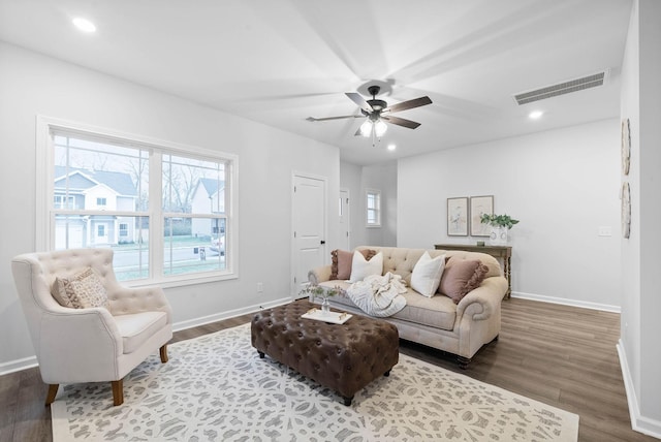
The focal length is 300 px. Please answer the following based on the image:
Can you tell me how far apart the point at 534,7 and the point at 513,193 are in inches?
143

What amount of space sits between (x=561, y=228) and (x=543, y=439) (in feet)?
13.0

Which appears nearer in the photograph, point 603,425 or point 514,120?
point 603,425

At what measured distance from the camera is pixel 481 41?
2.46 meters

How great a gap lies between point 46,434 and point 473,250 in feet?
17.6

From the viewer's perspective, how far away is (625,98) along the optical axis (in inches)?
100

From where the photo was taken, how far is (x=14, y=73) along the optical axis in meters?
2.58

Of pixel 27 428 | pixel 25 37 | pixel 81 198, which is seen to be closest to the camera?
pixel 27 428

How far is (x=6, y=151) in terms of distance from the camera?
8.35 ft

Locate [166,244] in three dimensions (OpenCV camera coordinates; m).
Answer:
(-1.96, 0.28, 3.59)

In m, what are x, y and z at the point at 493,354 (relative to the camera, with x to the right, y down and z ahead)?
(1.55, 1.28, 2.86)

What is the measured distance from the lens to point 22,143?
2.62 m

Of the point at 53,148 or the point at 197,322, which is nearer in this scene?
the point at 53,148

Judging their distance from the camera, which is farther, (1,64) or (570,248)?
(570,248)

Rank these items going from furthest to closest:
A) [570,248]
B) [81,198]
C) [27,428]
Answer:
1. [570,248]
2. [81,198]
3. [27,428]

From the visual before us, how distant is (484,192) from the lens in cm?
543

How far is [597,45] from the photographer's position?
252 cm

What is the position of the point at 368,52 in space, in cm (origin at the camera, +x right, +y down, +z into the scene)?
(33, -148, 262)

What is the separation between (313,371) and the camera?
7.07 feet

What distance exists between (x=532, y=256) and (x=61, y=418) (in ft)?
19.4

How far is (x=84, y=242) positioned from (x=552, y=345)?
4.87m

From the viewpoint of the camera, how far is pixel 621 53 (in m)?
2.60

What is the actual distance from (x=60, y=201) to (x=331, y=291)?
108 inches
